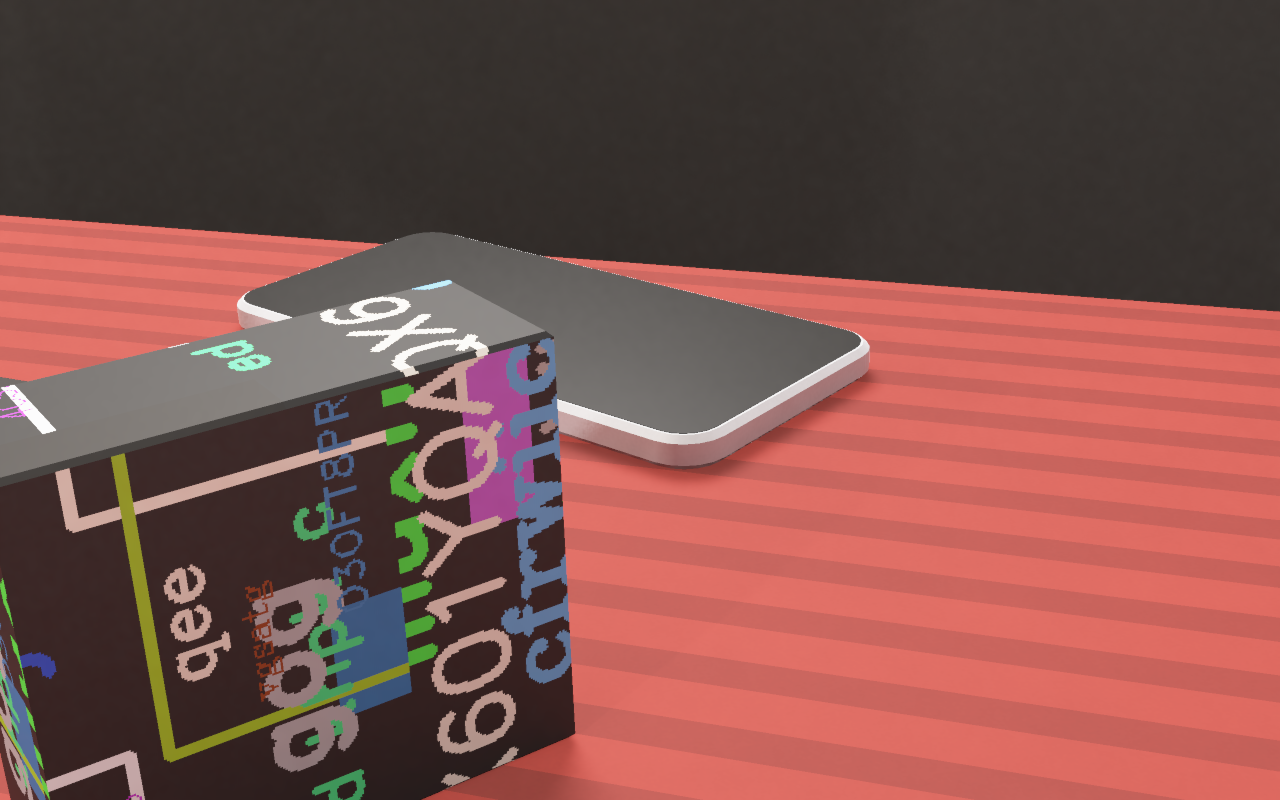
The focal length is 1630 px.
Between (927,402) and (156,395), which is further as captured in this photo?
(927,402)

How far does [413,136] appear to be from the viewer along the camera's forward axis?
0.86 metres

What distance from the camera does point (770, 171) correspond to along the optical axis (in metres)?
0.80

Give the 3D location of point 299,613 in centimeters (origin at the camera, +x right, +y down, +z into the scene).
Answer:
(-4.6, 2.9, 22.0)

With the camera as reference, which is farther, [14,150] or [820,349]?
[14,150]

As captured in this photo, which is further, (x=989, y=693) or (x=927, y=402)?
(x=927, y=402)

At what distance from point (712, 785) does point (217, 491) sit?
88 mm

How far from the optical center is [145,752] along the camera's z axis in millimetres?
213

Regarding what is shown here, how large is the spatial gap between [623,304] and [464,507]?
7.46 inches

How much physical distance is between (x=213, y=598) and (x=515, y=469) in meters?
0.05

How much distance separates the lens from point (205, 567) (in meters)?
0.21

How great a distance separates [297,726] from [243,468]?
4.0cm

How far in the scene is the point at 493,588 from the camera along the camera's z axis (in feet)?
0.78

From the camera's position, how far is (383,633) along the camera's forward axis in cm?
22.9

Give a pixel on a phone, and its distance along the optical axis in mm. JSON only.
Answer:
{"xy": [611, 344], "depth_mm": 389}

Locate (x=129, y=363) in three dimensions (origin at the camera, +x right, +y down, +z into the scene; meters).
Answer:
(-0.070, -0.005, 0.223)

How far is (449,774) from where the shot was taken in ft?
0.80

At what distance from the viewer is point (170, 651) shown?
0.21 meters
